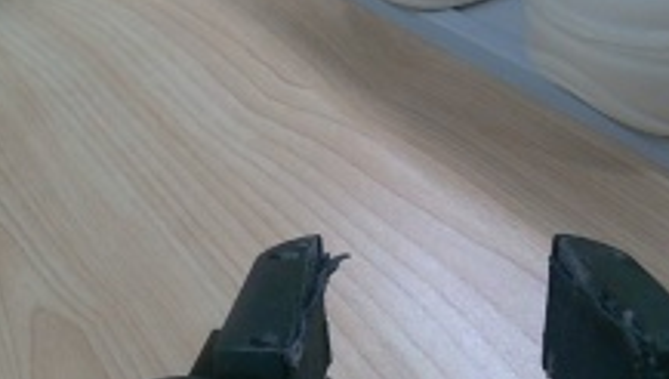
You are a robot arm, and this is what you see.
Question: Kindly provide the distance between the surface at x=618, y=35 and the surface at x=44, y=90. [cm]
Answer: roughly 26.3 cm

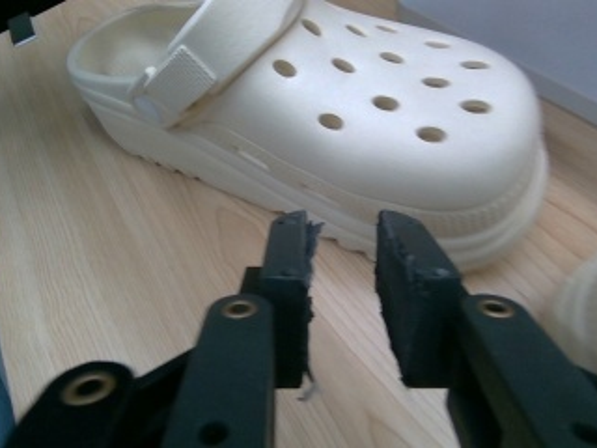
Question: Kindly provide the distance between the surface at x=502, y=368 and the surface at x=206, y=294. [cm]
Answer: roughly 15.9 cm

